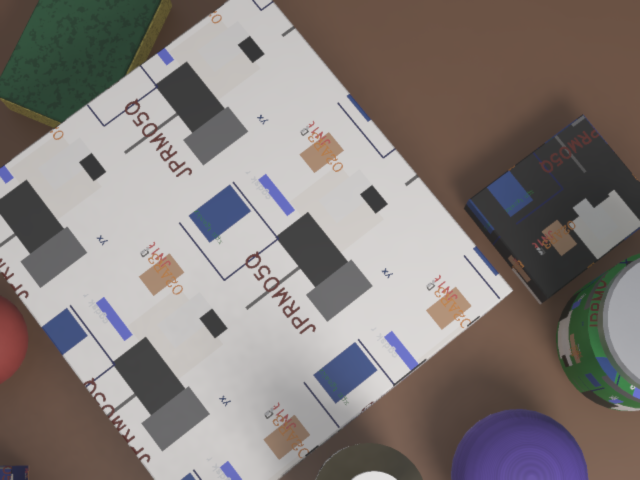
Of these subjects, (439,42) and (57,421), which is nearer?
(57,421)

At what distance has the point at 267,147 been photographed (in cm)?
59.7

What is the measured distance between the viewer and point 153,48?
2.274 feet

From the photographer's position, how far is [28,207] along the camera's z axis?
1.940ft

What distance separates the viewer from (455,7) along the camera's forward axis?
69.8 cm

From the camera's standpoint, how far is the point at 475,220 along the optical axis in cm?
66.6

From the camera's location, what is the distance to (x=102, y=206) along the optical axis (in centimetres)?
59.1

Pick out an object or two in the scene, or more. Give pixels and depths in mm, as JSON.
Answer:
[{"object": "box", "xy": [559, 209], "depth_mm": 646}]

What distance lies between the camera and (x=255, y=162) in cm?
59.6

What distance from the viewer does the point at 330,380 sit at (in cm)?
57.3

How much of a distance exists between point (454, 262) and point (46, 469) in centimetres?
26.8

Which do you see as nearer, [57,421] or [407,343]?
[407,343]

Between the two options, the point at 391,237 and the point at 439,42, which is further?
the point at 439,42

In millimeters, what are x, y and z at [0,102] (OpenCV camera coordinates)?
(-199, -86, 687)

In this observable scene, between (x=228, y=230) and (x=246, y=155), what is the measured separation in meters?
0.042

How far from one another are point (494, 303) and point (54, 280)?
0.233m

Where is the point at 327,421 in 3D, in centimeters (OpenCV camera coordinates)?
(0.4, 9.4, 56.9)

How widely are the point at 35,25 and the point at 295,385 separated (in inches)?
10.79
